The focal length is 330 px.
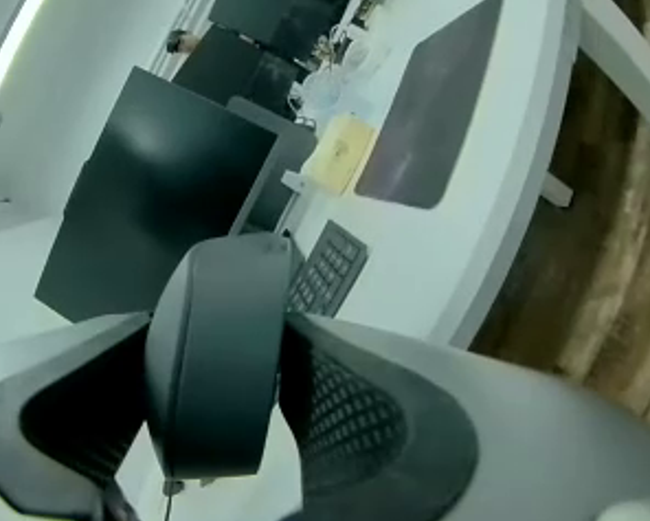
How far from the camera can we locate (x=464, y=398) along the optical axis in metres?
0.07

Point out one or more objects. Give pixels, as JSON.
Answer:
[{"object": "dark grey wired computer mouse", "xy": [216, 355]}]

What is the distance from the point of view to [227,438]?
89 mm

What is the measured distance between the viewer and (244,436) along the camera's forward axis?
3.55 inches

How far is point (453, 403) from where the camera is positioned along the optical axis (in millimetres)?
72
